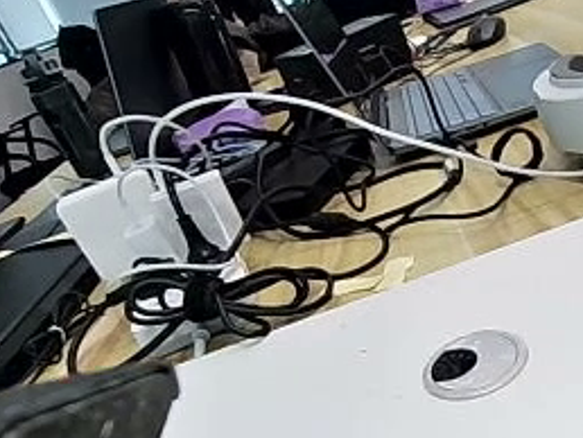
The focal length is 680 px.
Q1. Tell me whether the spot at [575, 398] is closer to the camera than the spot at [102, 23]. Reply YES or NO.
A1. YES.

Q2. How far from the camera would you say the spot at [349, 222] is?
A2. 62.8 centimeters.

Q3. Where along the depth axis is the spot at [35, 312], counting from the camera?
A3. 67.7 centimeters.

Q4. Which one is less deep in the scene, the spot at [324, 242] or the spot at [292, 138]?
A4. The spot at [324, 242].

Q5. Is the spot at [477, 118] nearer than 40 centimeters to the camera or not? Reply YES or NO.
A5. NO.

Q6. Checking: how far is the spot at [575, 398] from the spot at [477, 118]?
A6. 49.6 centimeters.

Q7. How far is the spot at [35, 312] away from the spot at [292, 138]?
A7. 34.3 centimeters.

